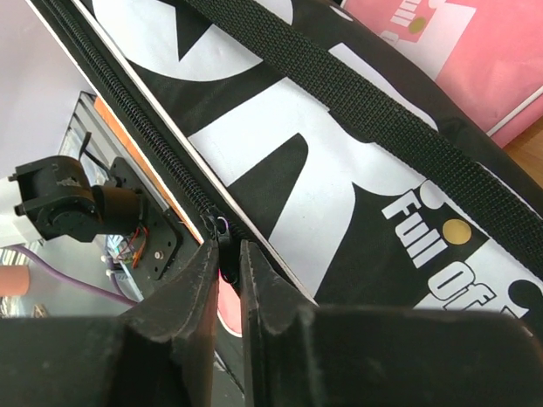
Is the black strap at (x=366, y=109) on the left-hand side of the gripper?

No.

In camera terms, the target is the black strap at (x=366, y=109): what left/right, up/down and forward/back move should the zip at (x=224, y=231) make to get there? Measure in cm.

6.2cm to the right; 5.3cm up; 1.5cm forward.

